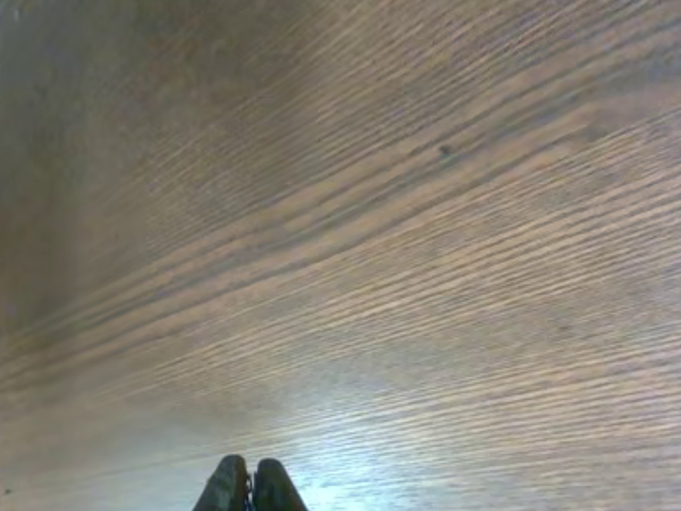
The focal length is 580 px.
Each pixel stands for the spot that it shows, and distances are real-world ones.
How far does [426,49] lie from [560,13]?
0.039m

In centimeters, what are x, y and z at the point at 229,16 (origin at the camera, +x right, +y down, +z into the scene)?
(-4.2, -9.0, 21.8)

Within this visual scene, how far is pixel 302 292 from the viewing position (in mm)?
241

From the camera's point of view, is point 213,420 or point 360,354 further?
point 213,420

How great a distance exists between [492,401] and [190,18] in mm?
186

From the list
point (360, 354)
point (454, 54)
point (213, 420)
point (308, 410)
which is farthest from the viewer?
point (213, 420)

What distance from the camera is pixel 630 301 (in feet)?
0.629

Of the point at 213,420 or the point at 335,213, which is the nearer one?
the point at 335,213

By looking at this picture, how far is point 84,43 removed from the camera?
25.1cm

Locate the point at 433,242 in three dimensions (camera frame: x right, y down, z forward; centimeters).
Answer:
(3.2, -0.5, 21.2)

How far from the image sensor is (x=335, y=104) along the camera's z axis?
21.1 cm

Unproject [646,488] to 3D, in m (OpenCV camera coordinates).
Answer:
(0.101, 0.078, 0.207)

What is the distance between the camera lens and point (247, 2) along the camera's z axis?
8.42 inches

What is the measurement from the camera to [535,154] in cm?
19.0

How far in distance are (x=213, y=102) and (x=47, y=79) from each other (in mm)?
100

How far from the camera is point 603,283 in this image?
19.3 centimetres

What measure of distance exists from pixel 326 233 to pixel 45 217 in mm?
169

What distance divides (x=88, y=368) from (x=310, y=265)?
171 millimetres

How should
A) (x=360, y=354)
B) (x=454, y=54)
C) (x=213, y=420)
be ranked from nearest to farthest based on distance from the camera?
(x=454, y=54) → (x=360, y=354) → (x=213, y=420)

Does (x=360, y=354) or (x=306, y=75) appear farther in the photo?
(x=360, y=354)

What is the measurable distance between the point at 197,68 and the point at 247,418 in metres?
0.163

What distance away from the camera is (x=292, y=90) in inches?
8.52

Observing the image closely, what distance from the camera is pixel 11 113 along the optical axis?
0.285 m
